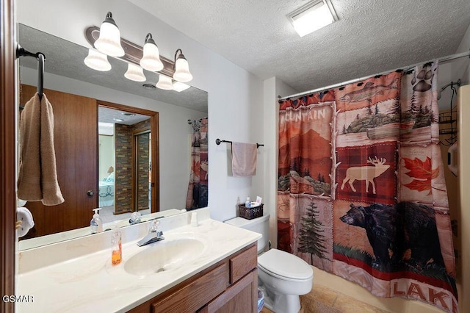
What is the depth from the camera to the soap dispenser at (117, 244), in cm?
96.3
